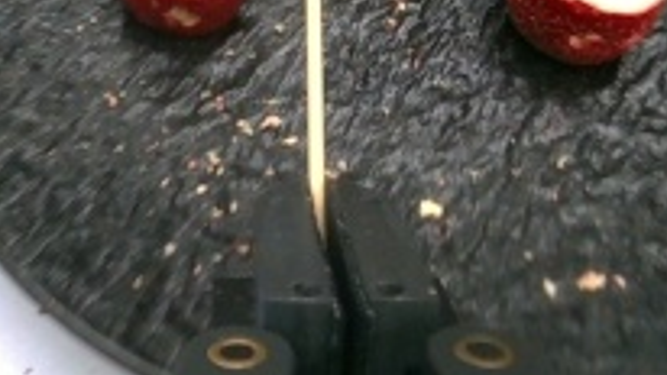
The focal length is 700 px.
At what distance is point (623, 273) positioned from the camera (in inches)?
5.54

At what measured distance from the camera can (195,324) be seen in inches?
4.79

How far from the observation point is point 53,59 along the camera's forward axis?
0.14 m

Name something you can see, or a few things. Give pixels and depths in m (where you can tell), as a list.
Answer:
- thin wooden skewer [312,8]
- black plate [43,185]: 0.128 m

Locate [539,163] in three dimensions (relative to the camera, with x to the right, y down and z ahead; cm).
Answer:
(4.2, -0.5, 15.4)

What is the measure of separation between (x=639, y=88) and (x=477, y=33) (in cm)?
3.7

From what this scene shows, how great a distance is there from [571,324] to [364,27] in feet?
0.25

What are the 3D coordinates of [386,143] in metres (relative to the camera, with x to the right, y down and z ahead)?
(0.011, -0.009, 0.152)

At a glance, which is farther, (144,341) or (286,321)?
(144,341)

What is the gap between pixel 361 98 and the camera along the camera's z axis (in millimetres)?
156

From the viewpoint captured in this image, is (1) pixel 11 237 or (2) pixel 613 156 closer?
(1) pixel 11 237

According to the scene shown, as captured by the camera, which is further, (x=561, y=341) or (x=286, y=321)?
(x=561, y=341)

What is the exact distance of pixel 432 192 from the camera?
148mm

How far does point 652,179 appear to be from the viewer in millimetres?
153

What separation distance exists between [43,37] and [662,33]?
0.14m

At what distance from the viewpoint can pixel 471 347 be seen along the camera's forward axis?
0.243 ft

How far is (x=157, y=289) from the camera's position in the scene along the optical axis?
0.406ft

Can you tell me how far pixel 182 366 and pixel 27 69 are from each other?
9.6 centimetres
